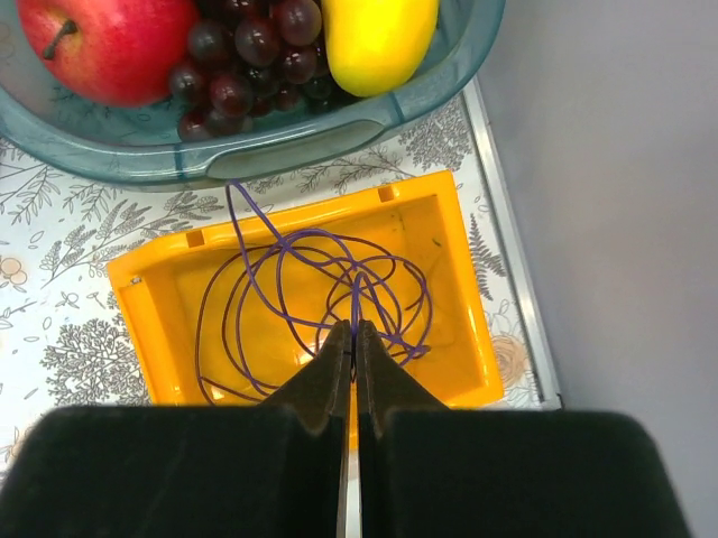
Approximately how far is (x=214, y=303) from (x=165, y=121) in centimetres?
11.2

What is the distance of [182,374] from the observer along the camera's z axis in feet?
0.761

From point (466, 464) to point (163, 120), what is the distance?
281 mm

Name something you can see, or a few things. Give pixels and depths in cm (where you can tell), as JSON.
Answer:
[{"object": "purple cable", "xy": [232, 207]}, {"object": "orange tray", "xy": [438, 219], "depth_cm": 22.0}]

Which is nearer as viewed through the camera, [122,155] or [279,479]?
[279,479]

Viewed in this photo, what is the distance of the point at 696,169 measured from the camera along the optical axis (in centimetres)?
19.5

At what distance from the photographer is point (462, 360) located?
0.237 meters

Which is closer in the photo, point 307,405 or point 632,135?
point 307,405

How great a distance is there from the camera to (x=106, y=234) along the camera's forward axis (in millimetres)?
258

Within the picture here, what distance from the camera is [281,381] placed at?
0.278 metres

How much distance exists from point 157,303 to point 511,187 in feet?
0.856

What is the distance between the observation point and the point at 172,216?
26.5 cm

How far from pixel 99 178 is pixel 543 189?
0.266m

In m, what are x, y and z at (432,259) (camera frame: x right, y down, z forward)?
(0.040, -0.008, 0.243)

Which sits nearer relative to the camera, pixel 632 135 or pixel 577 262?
pixel 632 135

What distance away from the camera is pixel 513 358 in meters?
0.311

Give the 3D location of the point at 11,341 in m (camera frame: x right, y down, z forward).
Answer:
(-0.200, 0.039, 0.250)

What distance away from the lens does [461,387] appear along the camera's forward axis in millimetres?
230
